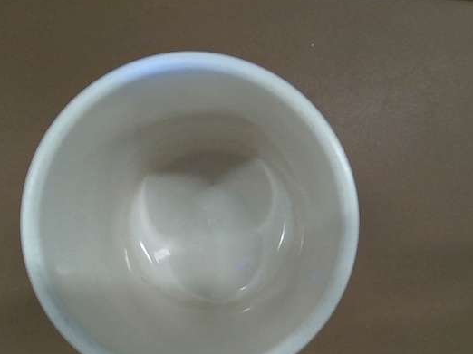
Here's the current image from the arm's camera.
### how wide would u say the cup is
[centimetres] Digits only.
9.4

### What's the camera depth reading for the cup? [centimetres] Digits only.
17.2

